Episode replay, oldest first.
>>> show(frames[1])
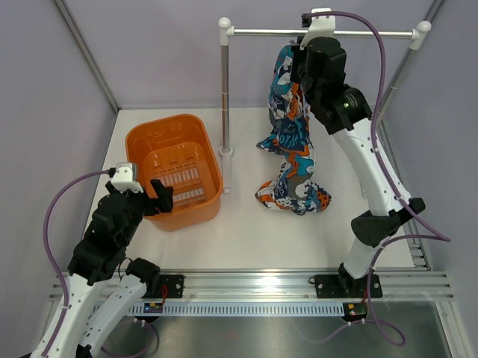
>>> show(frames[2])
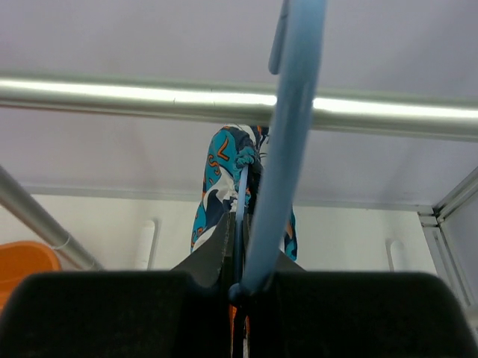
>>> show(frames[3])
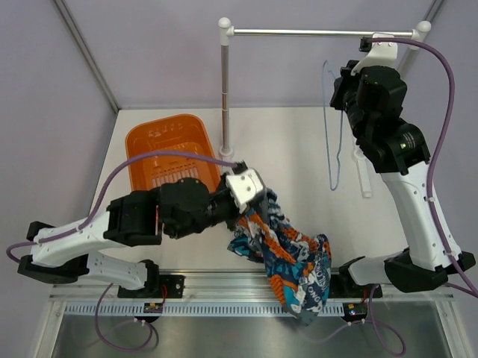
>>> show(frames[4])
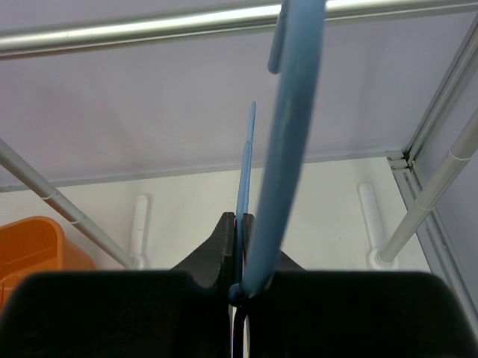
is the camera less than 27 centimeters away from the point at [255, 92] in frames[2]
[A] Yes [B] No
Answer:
[A]
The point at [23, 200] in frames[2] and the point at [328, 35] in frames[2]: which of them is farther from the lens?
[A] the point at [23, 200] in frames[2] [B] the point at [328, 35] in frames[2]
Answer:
[B]
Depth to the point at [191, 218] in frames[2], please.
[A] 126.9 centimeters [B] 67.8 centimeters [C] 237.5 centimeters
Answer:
[B]
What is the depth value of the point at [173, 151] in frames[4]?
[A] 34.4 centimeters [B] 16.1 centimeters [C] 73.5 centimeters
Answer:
[C]
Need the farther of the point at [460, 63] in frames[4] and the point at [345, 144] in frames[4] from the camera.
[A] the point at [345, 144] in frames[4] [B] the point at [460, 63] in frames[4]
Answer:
[A]
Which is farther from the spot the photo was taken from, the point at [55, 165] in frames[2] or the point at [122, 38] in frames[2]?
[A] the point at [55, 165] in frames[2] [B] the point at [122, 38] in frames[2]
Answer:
[A]
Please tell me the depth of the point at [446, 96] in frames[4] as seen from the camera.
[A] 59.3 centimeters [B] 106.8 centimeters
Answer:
[A]
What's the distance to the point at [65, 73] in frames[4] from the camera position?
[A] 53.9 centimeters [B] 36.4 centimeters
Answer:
[A]
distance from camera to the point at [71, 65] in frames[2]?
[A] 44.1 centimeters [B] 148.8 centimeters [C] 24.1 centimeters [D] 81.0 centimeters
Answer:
[A]
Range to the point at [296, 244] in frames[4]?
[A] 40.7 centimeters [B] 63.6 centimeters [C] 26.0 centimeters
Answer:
[B]
